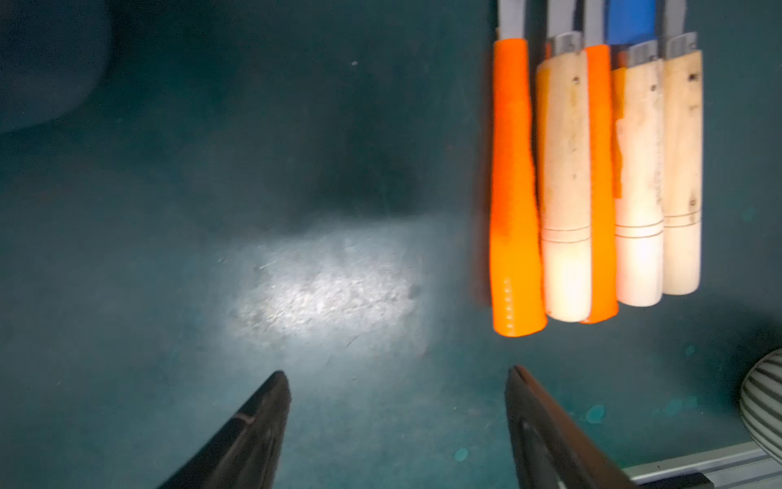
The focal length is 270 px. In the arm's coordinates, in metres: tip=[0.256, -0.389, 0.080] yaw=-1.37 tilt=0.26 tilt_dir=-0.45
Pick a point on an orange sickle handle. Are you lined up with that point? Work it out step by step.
Orange sickle handle: pixel (514, 245)
Spot straight below the gripper: (369, 294)
Gap right in the image ≈ 0.078 m
Gap up in the image ≈ 0.031 m
Image right, in the arm's axes = (cos(yaw), sin(yaw)) = (cos(-1.37), sin(-1.37)) = (0.199, -0.980)
Image up, in the arm's axes = (-sin(yaw), cos(yaw)) = (0.980, 0.199)
Move = gap right × image right + gap up × image up = 0.078 × (0.199, -0.980) + 0.031 × (0.980, 0.199) = (0.046, -0.070) m
Goal = tip + move = (0.256, -0.389) + (0.046, -0.070) = (0.302, -0.459) m
Length of the move = √(0.046² + (-0.070)²) = 0.084 m
Lined up (within 0.02 m)? 0.084 ≥ 0.02, so no
